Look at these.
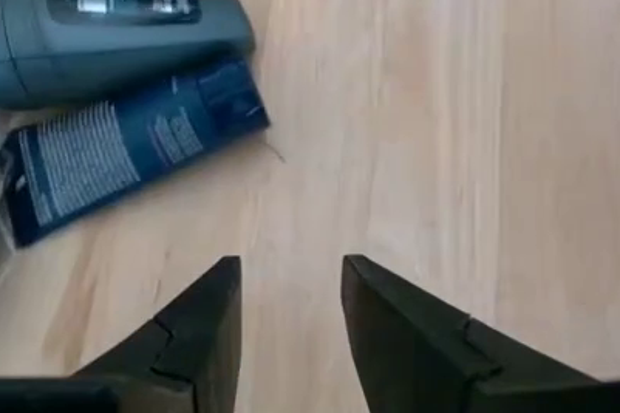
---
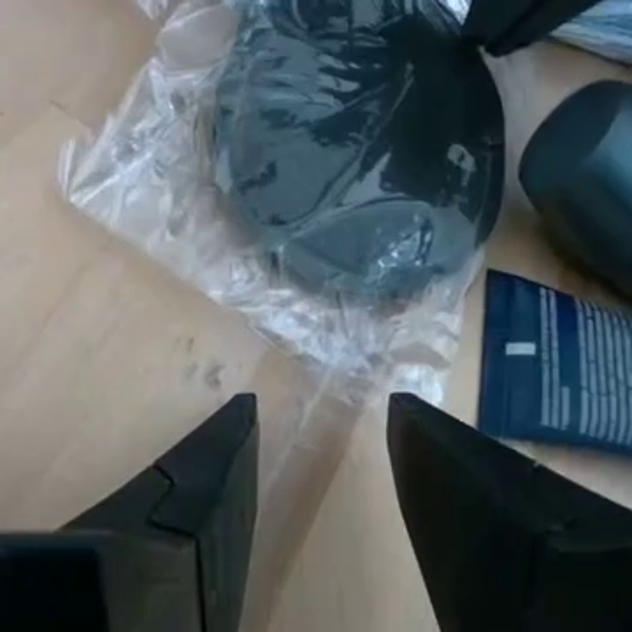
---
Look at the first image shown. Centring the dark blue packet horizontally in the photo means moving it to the right.
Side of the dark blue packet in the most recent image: right.
